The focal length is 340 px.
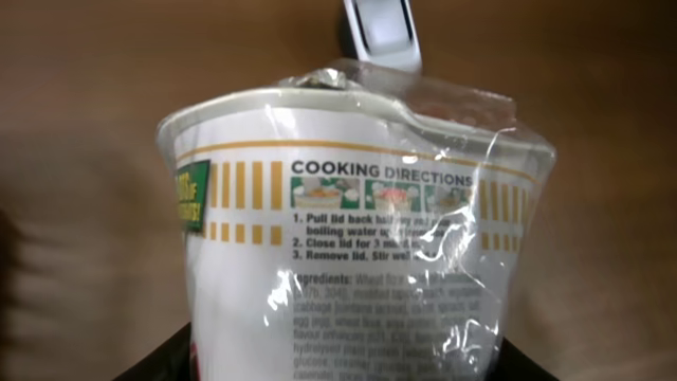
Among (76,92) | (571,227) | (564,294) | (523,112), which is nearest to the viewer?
(76,92)

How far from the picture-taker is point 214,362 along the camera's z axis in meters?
0.062

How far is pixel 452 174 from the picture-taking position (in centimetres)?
6.3

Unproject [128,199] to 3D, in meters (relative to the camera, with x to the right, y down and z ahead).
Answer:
(-0.254, 0.009, 0.410)

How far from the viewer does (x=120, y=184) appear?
0.413 m

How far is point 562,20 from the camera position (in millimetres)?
655

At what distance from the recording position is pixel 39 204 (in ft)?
1.282

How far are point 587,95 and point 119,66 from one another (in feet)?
2.474

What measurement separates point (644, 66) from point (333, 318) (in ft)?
2.895

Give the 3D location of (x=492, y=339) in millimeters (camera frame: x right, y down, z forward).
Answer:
(29, 28, 65)

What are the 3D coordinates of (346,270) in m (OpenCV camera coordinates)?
(0.001, 0.013, 0.058)

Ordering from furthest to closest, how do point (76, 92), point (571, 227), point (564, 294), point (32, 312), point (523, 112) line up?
1. point (523, 112)
2. point (571, 227)
3. point (564, 294)
4. point (76, 92)
5. point (32, 312)

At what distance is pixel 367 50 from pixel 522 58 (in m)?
0.329

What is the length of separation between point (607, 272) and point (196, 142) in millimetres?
619

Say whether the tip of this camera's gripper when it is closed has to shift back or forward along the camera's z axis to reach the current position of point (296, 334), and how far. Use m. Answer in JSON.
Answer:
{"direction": "back", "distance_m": 0.038}

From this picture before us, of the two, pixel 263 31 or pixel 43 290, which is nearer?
pixel 43 290

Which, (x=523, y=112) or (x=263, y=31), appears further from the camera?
(x=523, y=112)

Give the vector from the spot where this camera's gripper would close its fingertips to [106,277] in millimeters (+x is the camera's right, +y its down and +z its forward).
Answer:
(-260, 63, 285)

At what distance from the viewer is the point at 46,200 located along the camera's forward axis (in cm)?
39.3

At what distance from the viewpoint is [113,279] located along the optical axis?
38.1 centimetres

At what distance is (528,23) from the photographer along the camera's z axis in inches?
24.97

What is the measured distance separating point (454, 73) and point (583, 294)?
38.3 cm

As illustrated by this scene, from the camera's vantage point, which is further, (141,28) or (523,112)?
(523,112)

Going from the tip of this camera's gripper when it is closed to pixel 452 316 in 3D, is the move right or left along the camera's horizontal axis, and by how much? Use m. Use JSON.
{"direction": "right", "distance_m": 0.021}

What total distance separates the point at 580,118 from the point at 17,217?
0.817m

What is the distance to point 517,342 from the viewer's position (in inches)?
17.41

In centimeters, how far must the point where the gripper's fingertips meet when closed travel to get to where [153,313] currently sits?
36.4
